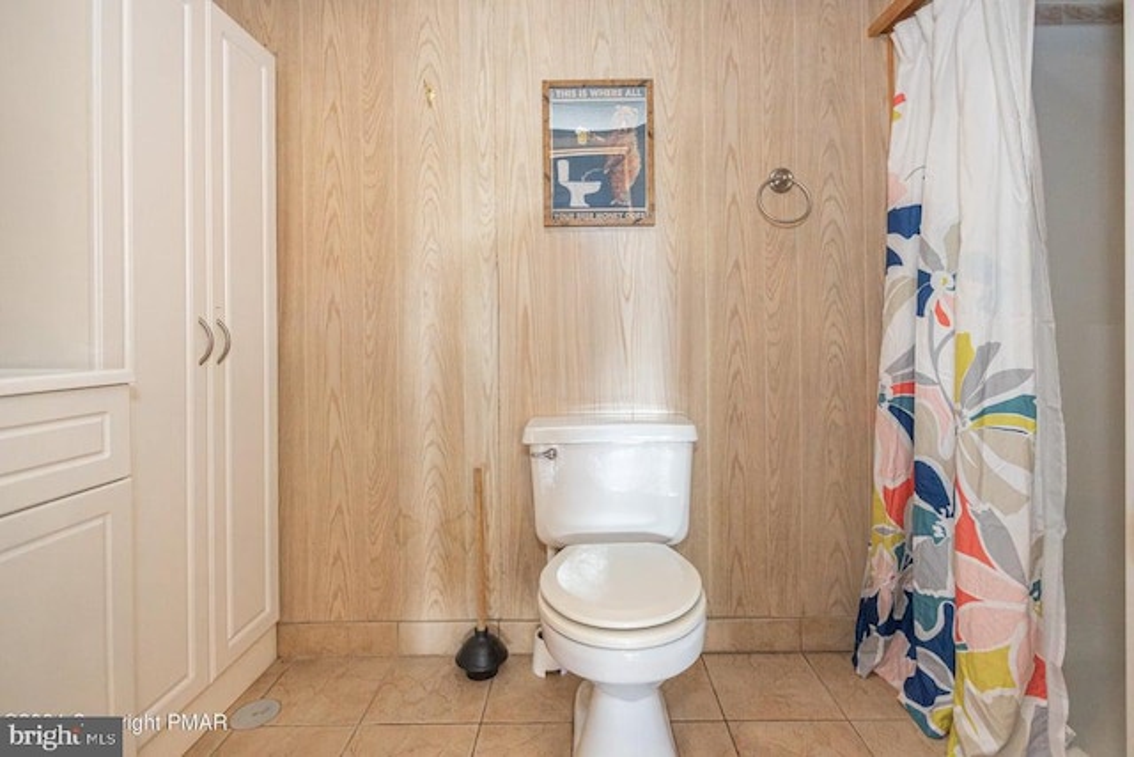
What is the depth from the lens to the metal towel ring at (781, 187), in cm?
179.9
